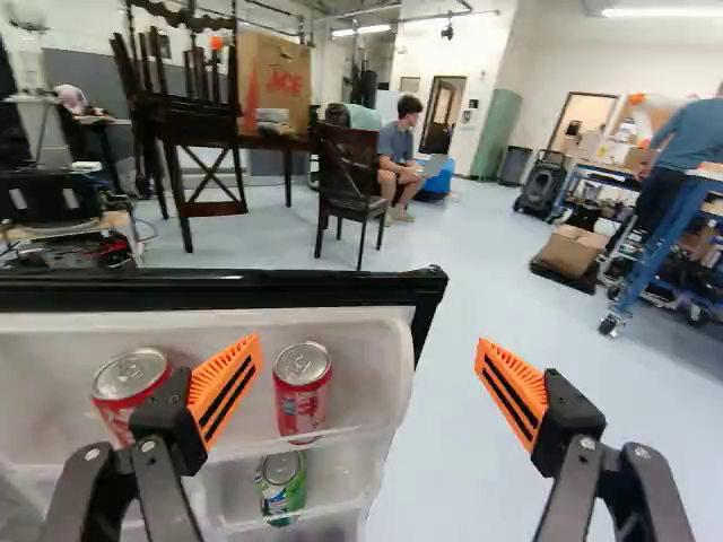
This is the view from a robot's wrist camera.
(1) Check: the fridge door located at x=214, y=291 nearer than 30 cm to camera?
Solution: yes
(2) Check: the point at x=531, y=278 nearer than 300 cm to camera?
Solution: yes
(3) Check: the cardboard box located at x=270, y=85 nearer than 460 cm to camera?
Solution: yes
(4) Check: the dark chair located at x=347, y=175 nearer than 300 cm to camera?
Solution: yes
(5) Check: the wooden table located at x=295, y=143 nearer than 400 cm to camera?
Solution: yes
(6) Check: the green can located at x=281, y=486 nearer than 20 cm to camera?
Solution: no
